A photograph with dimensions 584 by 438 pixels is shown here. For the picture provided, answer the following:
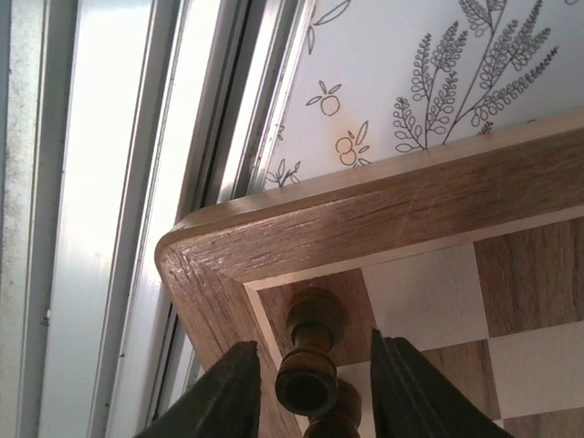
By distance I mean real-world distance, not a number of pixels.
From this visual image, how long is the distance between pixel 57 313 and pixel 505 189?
0.520ft

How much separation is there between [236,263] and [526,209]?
0.253 feet

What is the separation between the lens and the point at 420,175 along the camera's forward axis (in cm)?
9.7

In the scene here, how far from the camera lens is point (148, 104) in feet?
0.399

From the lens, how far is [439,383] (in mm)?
67

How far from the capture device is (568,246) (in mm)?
96

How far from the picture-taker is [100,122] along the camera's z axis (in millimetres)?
125

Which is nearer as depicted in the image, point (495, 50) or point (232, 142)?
point (495, 50)

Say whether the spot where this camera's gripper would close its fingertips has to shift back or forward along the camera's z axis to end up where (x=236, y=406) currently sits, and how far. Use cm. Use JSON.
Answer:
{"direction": "back", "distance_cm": 2.0}

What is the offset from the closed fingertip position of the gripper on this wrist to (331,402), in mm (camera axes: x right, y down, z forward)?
(1, 5, -12)

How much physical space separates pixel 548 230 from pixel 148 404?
16.2cm

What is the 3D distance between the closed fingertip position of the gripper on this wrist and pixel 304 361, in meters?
0.013

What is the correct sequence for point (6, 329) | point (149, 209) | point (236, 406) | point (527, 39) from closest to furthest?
1. point (236, 406)
2. point (527, 39)
3. point (149, 209)
4. point (6, 329)

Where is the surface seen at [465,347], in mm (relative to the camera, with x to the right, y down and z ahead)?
(50, 37, 109)

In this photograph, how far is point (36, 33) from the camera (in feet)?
0.390

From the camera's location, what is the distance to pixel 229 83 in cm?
12.1

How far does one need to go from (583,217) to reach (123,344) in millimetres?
158

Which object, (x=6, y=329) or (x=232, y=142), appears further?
(x=6, y=329)

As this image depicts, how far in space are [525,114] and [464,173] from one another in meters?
0.037

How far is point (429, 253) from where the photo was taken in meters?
0.101

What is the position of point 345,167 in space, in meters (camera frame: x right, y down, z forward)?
(0.017, -0.016, 0.123)

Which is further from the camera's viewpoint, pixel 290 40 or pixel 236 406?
pixel 290 40

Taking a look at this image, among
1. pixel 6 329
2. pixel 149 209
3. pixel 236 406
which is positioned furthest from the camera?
pixel 6 329

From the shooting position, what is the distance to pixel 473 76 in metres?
0.109

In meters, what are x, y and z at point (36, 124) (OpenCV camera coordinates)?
(-0.080, -0.030, 0.128)

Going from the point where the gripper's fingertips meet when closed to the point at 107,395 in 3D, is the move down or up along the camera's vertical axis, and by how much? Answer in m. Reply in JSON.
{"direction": "down", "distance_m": 0.037}

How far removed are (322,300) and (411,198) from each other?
0.120ft
